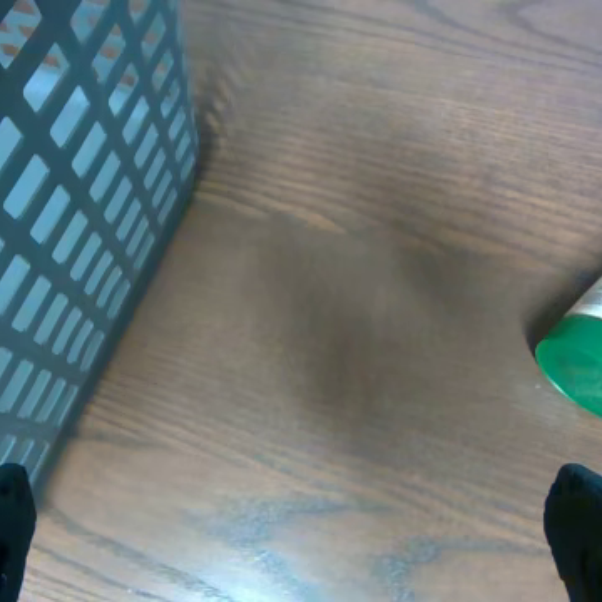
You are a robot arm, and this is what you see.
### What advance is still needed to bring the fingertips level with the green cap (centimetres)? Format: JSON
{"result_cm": 18.5}

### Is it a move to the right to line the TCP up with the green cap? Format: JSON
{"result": true}

